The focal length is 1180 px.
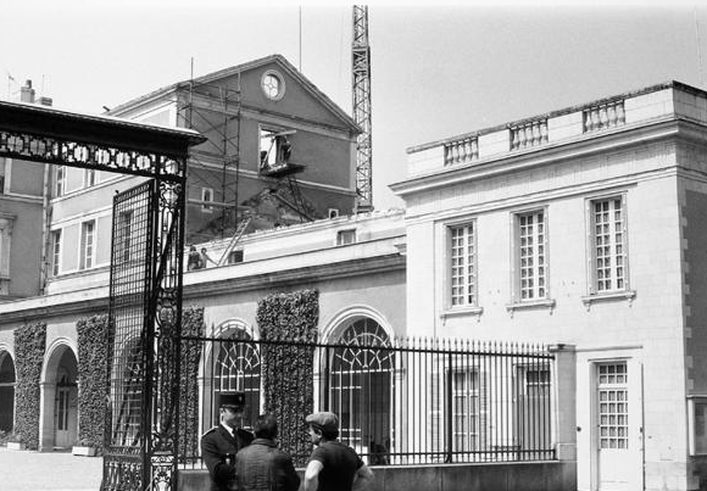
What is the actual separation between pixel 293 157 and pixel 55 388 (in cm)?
717

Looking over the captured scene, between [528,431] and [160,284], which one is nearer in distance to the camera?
[160,284]

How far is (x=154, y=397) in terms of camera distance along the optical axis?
10537 millimetres

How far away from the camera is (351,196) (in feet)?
88.2

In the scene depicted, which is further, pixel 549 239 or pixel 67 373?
pixel 67 373

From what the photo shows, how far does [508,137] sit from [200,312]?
832 cm

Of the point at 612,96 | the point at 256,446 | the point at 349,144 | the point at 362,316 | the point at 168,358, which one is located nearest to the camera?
the point at 256,446

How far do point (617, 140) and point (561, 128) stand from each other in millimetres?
893

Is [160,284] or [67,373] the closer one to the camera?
[160,284]

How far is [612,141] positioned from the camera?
46.5 feet

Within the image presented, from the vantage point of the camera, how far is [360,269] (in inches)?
722

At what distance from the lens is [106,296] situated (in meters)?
23.9

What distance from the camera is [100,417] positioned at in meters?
23.7

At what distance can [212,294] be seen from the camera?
70.1 ft

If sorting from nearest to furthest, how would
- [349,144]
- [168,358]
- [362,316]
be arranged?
[168,358], [362,316], [349,144]

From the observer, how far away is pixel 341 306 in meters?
18.8

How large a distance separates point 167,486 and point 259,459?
376 centimetres

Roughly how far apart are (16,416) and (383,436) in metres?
12.2

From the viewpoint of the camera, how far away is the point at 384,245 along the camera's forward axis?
62.1ft

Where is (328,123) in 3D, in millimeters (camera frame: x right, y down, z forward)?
(-540, -2635, 25569)

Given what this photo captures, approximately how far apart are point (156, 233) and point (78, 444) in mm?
14662

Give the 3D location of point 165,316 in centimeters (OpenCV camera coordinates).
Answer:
(-168, 63, 1052)

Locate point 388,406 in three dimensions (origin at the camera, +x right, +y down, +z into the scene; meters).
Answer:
(0.52, 2.43, 17.82)
